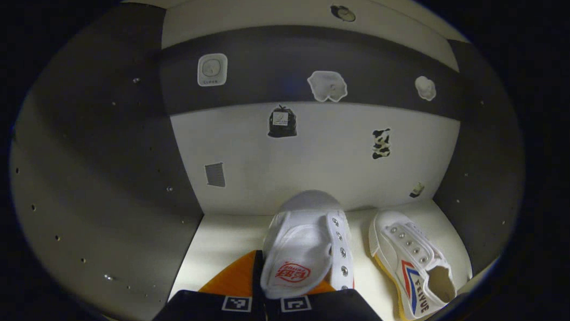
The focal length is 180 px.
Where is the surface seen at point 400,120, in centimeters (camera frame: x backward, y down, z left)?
(-19.7, -6.5, -16.4)

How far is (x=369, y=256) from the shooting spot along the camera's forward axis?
196 mm

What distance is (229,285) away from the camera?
0.071 meters

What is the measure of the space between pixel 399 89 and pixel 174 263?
0.399 m

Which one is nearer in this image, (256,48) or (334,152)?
(256,48)

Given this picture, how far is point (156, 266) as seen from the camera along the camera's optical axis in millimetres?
119

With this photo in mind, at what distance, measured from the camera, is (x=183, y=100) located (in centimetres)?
17.4

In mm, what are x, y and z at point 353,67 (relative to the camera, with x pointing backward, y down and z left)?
(-164, -123, -83)

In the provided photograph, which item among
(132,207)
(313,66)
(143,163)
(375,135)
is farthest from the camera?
(375,135)

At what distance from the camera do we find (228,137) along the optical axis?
20.5 centimetres

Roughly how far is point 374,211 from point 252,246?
22.9 centimetres

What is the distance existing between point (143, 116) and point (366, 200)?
354 millimetres

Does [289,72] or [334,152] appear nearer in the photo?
[289,72]

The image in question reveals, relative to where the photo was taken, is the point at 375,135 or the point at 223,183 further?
the point at 223,183

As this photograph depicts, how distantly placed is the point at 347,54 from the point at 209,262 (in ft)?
1.171

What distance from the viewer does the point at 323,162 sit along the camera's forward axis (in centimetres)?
23.0

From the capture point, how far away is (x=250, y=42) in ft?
0.477

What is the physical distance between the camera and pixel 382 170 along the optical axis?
24.0 centimetres

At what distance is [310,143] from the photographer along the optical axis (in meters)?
0.214

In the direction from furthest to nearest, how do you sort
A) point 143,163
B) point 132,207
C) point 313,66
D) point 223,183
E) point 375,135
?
point 223,183, point 375,135, point 313,66, point 143,163, point 132,207

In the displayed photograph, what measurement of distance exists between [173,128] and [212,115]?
0.061 metres

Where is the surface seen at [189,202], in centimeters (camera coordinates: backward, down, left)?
(-23.3, 7.4, 14.9)

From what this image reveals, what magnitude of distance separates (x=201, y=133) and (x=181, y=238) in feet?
0.567
